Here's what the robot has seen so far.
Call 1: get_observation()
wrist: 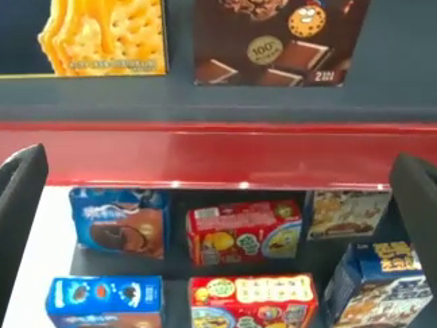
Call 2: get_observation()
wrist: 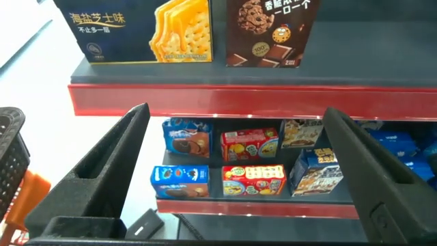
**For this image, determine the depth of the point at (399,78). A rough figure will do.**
I'd say 25 centimeters.

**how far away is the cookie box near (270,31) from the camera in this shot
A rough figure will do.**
Close to 23 centimeters.

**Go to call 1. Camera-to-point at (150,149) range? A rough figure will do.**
Roughly 26 centimeters.

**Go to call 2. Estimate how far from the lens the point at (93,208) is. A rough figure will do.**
It's about 7 centimeters away.

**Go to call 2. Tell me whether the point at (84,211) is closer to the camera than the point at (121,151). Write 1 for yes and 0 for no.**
1

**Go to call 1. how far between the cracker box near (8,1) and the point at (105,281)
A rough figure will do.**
~35 centimeters

